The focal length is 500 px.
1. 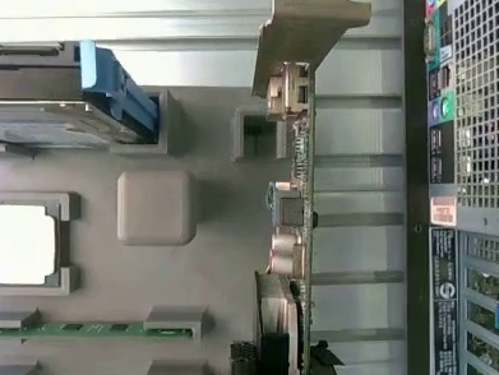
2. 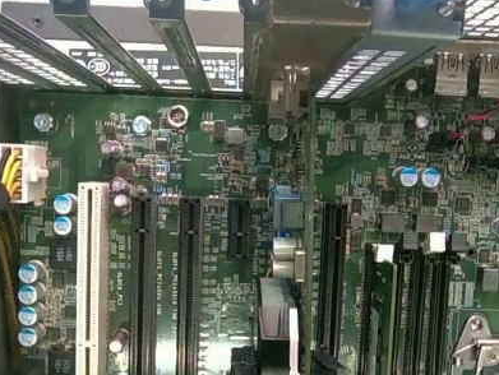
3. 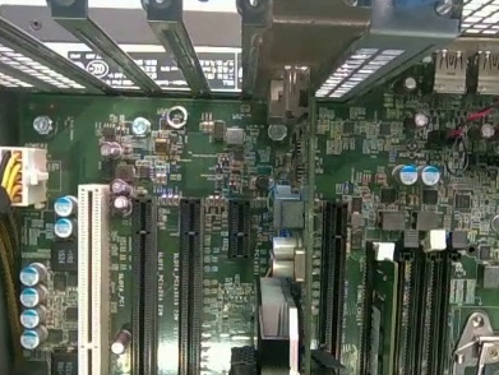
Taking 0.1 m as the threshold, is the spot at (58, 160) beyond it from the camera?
Yes

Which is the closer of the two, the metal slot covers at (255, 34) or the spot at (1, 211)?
Of the spot at (1, 211) and the metal slot covers at (255, 34), the one nearer the lens is the metal slot covers at (255, 34).

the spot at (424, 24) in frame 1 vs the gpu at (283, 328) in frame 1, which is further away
Comparing how far the spot at (424, 24) in frame 1 and the gpu at (283, 328) in frame 1 are from the camera, the farther is the spot at (424, 24) in frame 1.

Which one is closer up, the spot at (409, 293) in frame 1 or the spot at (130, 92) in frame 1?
Between the spot at (409, 293) in frame 1 and the spot at (130, 92) in frame 1, the one more in the foreground is the spot at (130, 92) in frame 1.

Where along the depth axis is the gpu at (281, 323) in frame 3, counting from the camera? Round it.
The distance from the camera to the gpu at (281, 323) in frame 3 is 0.12 m.

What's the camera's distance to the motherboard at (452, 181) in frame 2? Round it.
From the lens, the motherboard at (452, 181) in frame 2 is about 0.22 m away.

